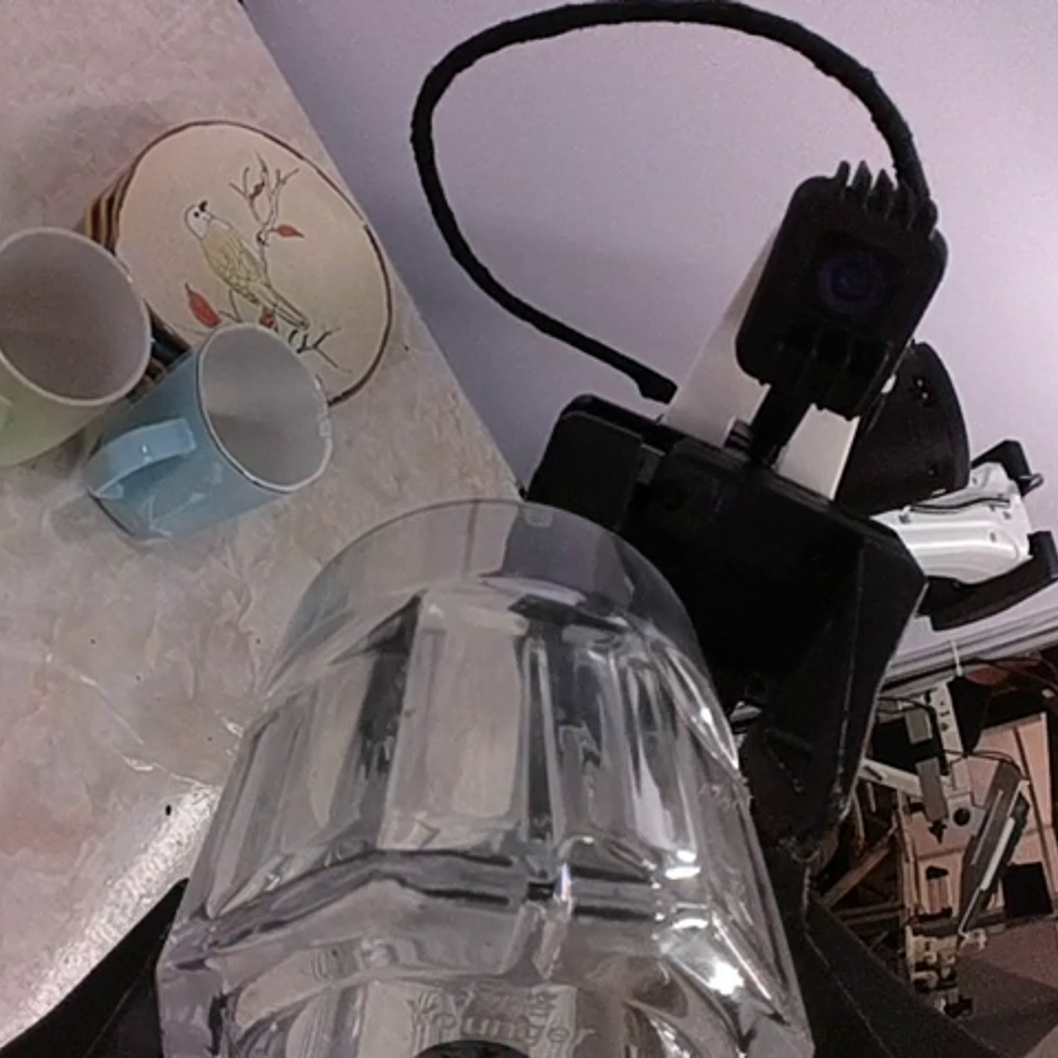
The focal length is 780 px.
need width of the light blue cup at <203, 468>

~6.9 cm

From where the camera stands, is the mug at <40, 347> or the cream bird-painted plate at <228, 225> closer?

The mug

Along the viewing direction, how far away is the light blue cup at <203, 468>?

~31.7 cm

